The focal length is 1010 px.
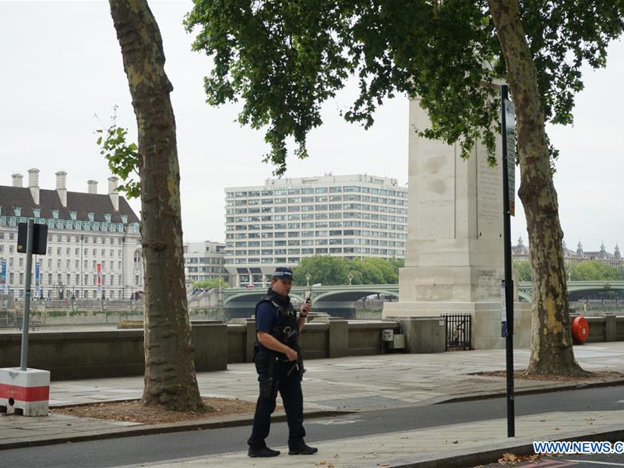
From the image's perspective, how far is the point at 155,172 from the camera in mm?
14291

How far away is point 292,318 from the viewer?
9.50 m

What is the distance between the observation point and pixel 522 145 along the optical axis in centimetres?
2075

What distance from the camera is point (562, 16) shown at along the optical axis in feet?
83.7

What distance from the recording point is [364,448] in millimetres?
10042

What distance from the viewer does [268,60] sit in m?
24.7

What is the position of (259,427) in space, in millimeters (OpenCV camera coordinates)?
(-498, 1816, 9513)

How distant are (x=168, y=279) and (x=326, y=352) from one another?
12272mm

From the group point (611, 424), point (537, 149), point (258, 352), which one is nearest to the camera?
point (258, 352)

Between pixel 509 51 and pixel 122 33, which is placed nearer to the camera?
pixel 122 33

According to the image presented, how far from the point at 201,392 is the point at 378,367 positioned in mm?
6852

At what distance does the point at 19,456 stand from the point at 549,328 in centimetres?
1272

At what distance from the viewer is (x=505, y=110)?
34.0 feet

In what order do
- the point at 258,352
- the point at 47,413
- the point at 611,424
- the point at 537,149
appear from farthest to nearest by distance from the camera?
the point at 537,149 > the point at 47,413 > the point at 611,424 > the point at 258,352

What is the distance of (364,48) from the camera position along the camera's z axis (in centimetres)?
2359

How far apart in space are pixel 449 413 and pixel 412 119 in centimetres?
1744

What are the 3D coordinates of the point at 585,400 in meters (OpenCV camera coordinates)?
(4.38, 2.67, 16.25)

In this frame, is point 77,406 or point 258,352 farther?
point 77,406

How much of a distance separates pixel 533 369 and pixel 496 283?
10.6 m

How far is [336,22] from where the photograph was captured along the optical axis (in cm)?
2563

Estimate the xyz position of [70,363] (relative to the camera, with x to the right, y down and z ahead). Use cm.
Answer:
(-459, 246, 1919)

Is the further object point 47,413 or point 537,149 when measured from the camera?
point 537,149

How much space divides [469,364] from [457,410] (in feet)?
29.4
